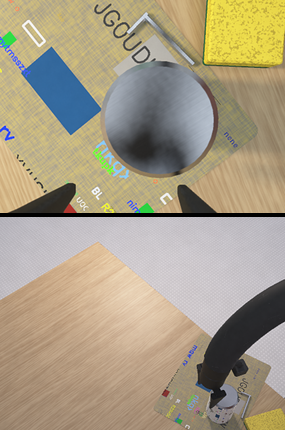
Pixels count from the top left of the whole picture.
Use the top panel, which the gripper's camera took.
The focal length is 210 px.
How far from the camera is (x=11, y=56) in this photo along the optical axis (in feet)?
0.800

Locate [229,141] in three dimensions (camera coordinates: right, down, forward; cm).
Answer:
(9.7, 3.9, 23.2)

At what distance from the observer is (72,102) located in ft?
0.792

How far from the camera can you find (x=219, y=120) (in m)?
0.232

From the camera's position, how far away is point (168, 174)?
0.420 ft

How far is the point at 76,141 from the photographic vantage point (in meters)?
0.243

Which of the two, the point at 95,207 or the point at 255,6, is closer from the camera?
the point at 255,6

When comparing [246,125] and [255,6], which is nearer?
[255,6]

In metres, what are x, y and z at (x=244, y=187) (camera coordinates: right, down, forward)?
(0.115, 0.091, 0.234)

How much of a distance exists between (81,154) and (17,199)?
0.322 feet

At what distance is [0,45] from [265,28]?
11.43 inches

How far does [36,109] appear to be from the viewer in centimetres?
24.4

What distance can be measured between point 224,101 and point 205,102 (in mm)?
119

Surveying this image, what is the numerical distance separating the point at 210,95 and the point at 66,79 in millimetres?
175

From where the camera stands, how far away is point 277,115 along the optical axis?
22.9 centimetres

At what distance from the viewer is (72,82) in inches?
9.47
